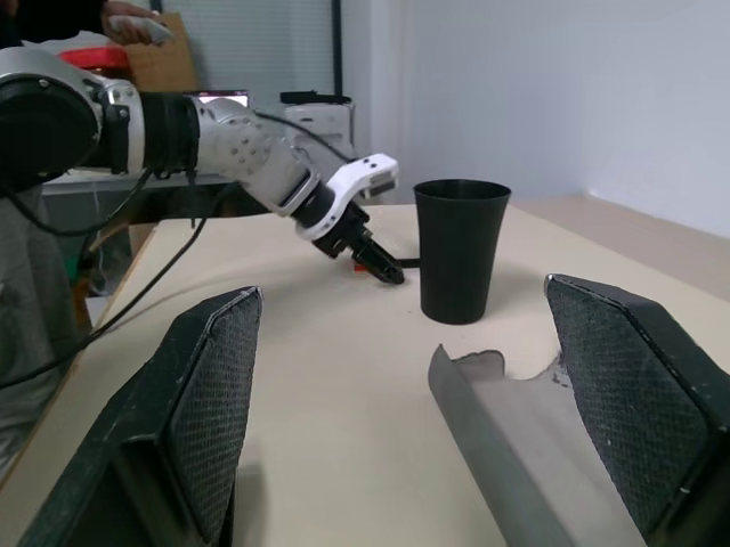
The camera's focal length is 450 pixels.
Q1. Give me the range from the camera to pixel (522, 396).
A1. The camera is 29.4 cm from pixel (522, 396).

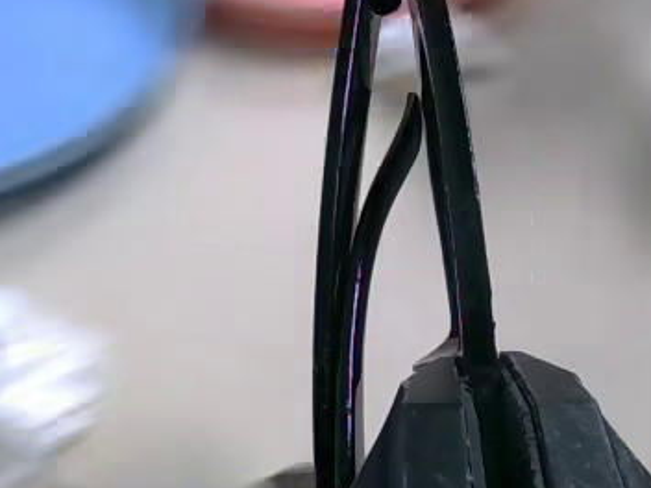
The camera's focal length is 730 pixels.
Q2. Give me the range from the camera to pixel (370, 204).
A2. The camera is 12.3 cm from pixel (370, 204).

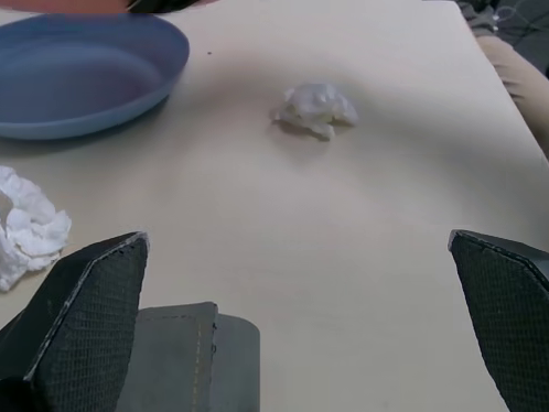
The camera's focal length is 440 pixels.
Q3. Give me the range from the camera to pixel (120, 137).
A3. The camera is 29.5 cm from pixel (120, 137).

